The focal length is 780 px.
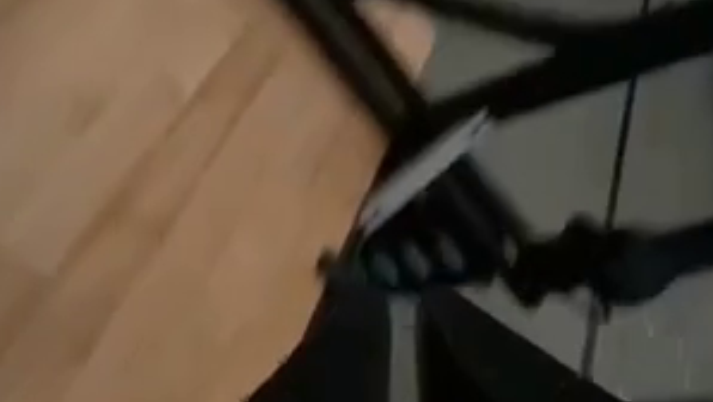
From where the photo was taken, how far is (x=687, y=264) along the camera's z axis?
813 mm

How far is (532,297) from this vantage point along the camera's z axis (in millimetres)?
911

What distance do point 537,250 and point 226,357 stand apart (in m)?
0.44

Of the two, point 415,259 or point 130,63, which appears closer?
point 130,63

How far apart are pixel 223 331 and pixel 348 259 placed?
0.548 ft

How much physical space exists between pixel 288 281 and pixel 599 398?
1.914 feet

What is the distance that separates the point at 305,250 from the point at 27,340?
0.862 feet

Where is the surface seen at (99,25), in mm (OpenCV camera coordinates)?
(-188, -128, 555)

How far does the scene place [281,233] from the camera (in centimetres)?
65.5

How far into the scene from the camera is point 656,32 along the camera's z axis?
62.8 centimetres

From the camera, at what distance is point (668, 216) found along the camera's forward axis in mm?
4119

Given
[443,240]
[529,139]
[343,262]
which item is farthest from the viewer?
[529,139]

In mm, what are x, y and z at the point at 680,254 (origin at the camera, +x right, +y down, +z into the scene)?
(335, 56, 812)

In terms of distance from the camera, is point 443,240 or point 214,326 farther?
point 443,240

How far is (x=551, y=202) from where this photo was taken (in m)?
3.17

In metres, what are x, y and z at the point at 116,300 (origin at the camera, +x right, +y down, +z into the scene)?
(-0.162, 0.067, 0.517)

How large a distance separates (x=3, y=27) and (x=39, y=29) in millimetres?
26

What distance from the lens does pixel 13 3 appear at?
1.654ft

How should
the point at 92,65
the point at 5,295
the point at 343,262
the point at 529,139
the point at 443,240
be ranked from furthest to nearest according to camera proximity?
1. the point at 529,139
2. the point at 443,240
3. the point at 343,262
4. the point at 92,65
5. the point at 5,295

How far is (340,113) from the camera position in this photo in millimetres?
752

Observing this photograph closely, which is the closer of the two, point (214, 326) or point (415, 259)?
point (214, 326)

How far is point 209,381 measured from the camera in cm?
56.3

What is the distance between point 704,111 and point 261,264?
16.535ft
